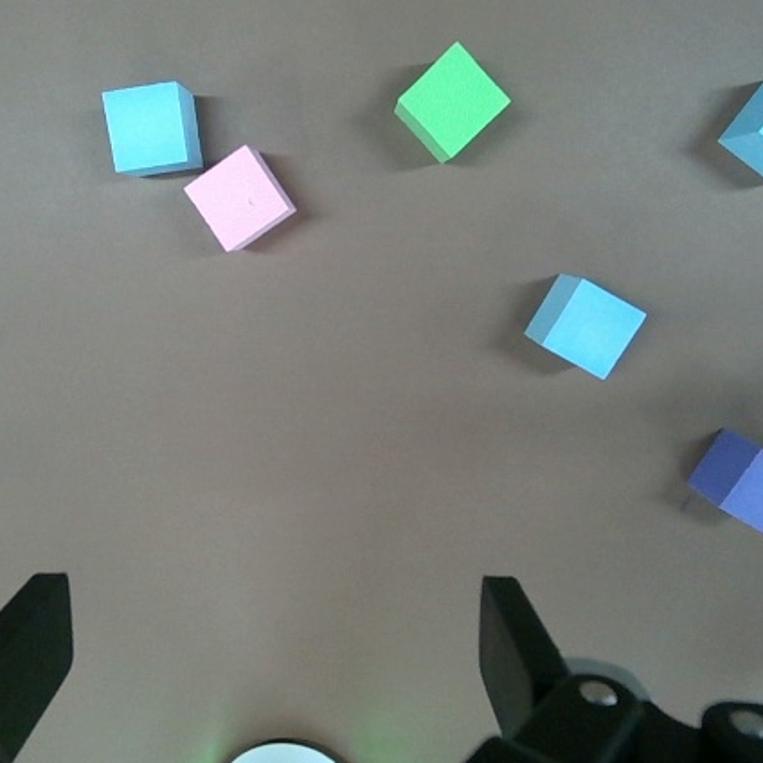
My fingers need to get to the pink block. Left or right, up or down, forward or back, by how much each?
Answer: 2.1 in left, 5.9 in up and 15.6 in forward
